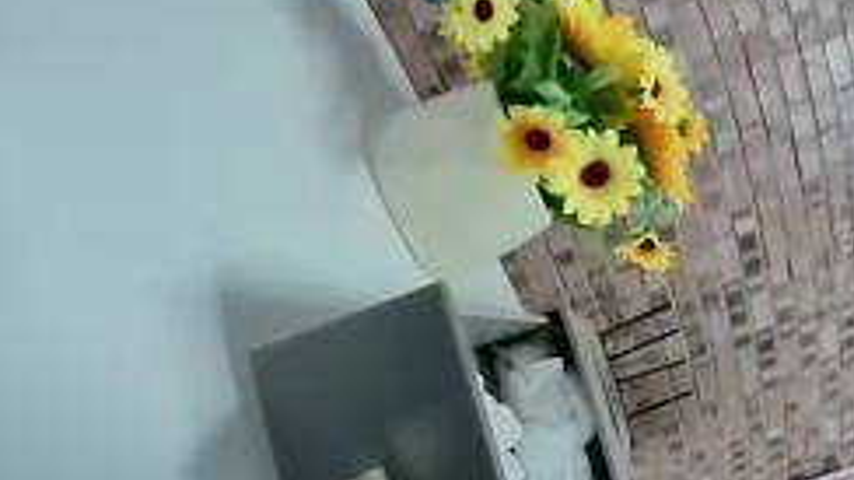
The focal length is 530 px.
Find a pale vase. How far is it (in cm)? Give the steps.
Pixel: (460, 204)
Opposite edges: (420, 105), (491, 261)
Apparent span = √((491 - 420)² + (261 - 105)²) = 171 px
Physical span ≈ 9.2 cm
Depth = focal length × physical span / apparent span = 530 × 9.2 / 171 = 28.5 cm
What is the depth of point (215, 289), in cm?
14.7
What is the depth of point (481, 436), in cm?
12.1
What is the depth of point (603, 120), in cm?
23.7
